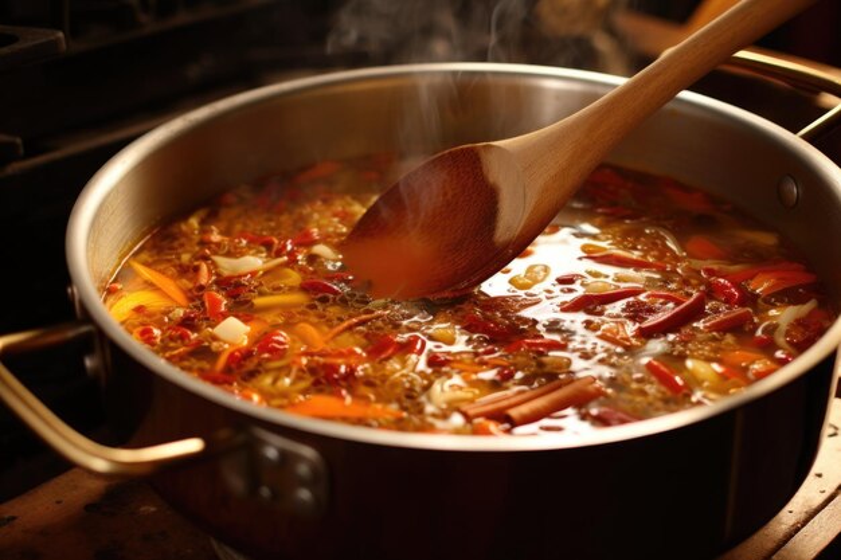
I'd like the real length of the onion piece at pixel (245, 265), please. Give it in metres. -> 0.029
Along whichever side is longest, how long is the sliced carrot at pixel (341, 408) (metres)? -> 0.042
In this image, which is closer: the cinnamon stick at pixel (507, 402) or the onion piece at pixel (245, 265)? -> cinnamon stick
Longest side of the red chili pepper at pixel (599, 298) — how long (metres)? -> 0.034
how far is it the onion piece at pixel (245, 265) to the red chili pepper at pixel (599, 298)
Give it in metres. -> 0.146
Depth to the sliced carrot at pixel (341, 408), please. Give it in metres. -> 0.539
